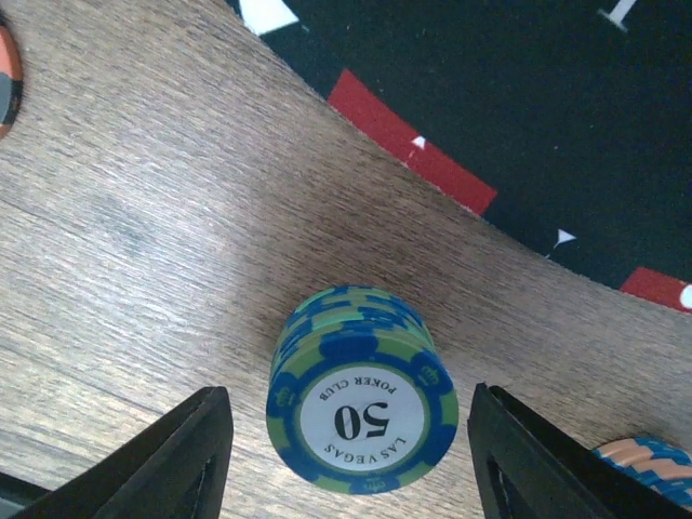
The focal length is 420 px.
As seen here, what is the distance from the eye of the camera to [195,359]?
0.371ft

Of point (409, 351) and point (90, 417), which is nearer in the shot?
point (409, 351)

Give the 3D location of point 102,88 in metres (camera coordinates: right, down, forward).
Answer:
(-0.054, -0.038, 0.093)

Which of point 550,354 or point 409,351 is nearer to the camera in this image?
point 409,351

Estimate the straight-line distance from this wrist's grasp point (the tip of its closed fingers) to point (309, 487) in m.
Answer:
0.047

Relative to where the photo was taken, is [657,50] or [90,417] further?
[90,417]

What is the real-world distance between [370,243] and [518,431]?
5.2 centimetres

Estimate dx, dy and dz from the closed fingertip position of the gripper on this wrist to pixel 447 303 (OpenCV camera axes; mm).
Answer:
(25, -23, 13)

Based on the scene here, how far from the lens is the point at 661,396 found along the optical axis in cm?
11.7

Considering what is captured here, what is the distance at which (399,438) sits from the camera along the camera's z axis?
0.292 ft

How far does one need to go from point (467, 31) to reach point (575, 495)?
8.6cm

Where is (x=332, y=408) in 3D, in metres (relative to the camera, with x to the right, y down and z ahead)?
(-0.002, 0.030, 0.086)

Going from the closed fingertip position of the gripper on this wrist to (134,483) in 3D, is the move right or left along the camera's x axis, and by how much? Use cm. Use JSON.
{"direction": "left", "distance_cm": 3.0}

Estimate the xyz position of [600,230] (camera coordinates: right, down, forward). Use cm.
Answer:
(6.2, -0.7, 10.0)

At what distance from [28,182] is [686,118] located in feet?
0.497

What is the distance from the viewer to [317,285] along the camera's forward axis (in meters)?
0.107

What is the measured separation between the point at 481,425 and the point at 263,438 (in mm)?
63

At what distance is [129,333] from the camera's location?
0.111 metres

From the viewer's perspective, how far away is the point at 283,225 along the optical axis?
0.336 feet

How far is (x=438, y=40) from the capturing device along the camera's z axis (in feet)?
0.290

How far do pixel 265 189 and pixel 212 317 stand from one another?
0.036 meters

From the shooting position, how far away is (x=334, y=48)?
8.9cm

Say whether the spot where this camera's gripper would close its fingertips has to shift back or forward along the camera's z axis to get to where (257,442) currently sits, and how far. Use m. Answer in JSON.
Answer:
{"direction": "forward", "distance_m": 0.026}

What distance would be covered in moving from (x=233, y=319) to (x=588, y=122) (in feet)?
0.317

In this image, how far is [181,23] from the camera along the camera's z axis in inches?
3.52
